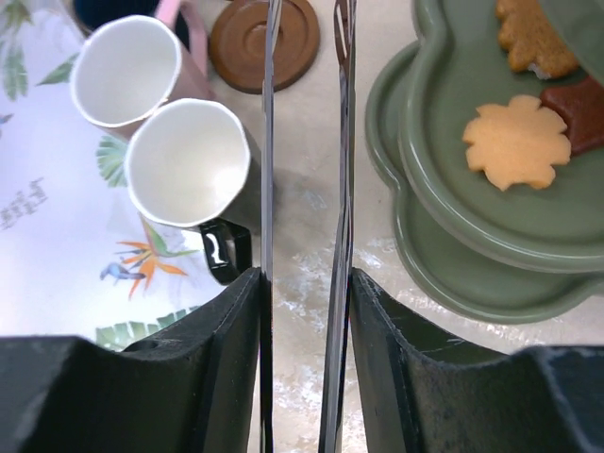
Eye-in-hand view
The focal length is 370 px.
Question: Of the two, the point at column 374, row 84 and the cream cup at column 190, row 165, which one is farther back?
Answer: The point at column 374, row 84

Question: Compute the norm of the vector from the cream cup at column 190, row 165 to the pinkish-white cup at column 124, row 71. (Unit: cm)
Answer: 9.5 cm

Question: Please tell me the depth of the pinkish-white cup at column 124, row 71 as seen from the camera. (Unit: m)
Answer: 0.272 m

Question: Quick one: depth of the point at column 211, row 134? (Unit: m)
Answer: 0.240 m

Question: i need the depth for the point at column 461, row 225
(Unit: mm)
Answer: 167 mm

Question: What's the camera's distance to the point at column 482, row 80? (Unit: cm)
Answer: 17.7 cm

